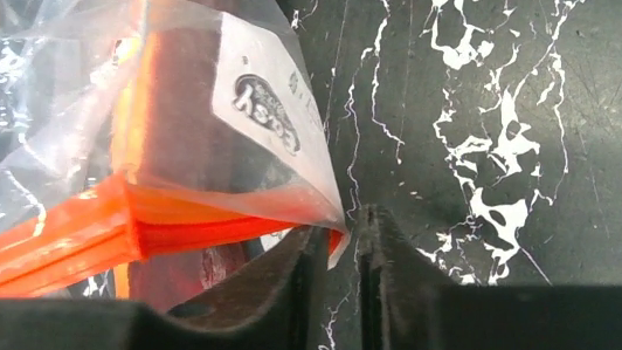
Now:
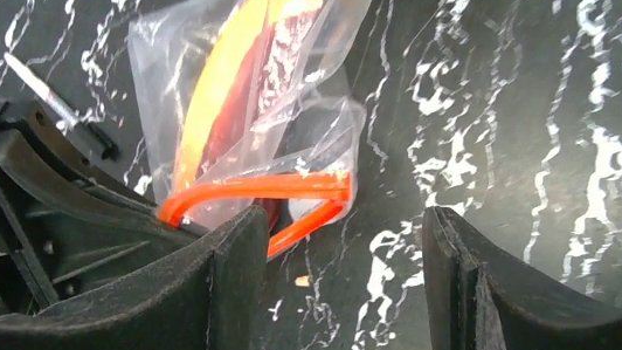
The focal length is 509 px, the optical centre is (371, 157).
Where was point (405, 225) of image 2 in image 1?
[442, 238]
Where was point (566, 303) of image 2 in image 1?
on the gripper
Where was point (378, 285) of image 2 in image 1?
hidden
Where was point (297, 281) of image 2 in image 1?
hidden
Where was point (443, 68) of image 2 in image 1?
out of view
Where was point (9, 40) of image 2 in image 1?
out of view
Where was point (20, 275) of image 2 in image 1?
out of view
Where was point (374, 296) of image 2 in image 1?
hidden
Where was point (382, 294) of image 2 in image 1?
hidden
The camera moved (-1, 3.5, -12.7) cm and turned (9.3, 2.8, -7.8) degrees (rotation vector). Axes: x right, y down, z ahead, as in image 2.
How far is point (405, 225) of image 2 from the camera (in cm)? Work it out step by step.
Match in image 1: (442, 238)
Lens distortion: small
Corrected for the turn = (442, 238) rotated by (-9.3, -2.8, 7.8) degrees = (401, 333)
Disparity in y = 333 - 225 = 108 px
Pixels from centre = 333 - 157 = 176 px
Depth = (focal length * move down - pixels from centre * move ahead) / disparity = (509 * 3.5 - 176 * (-12.7)) / 108 = (1781.5 - (-2235.2)) / 108 = 4016.7 / 108 = 37.2 cm
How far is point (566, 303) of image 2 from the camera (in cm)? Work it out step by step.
Match in image 1: it moves with the camera, so can't triangulate
Depth by eye ~ 7.5 cm
